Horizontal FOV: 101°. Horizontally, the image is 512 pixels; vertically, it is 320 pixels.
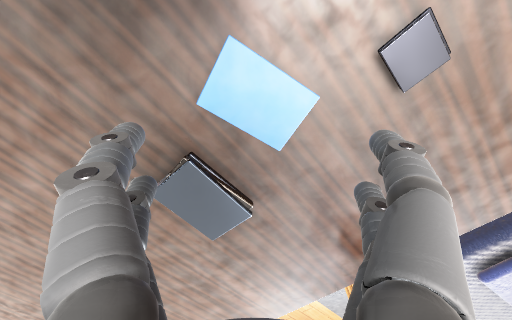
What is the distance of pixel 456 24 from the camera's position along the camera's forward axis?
0.759ft

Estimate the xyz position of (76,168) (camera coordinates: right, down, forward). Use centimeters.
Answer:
(-6.3, 0.3, 7.5)

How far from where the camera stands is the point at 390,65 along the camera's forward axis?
0.786ft

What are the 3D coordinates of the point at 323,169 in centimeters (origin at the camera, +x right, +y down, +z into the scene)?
(10.2, 1.4, 32.2)

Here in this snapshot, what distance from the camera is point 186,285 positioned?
0.471 m

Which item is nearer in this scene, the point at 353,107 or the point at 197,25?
the point at 197,25

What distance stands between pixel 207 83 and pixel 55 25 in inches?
6.77

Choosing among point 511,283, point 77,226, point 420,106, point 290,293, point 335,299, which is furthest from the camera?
point 335,299

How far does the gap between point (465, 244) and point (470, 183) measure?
1.318 meters

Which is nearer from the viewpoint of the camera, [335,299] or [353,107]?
[353,107]

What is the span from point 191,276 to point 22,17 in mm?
474

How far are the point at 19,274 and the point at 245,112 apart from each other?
605 millimetres

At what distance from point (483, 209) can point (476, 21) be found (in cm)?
30.2

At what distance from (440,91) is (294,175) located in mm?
212

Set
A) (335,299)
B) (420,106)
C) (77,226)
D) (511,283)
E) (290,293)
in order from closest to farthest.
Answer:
(77,226), (420,106), (290,293), (511,283), (335,299)

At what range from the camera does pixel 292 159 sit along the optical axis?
31.4 centimetres

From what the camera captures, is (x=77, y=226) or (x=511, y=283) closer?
(x=77, y=226)

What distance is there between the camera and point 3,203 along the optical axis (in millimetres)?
360

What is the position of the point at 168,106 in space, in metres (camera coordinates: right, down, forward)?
(-0.114, -0.069, 0.277)

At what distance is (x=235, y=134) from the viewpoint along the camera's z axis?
0.296 meters

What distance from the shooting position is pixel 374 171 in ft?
1.061

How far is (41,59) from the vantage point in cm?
25.1

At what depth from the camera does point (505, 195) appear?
34.4 cm
